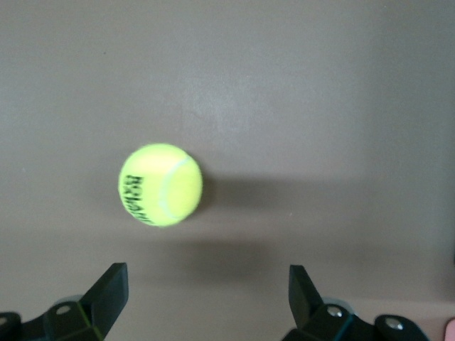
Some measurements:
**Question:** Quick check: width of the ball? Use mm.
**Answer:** 67 mm.

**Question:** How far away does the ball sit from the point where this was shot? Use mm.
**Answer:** 211 mm.

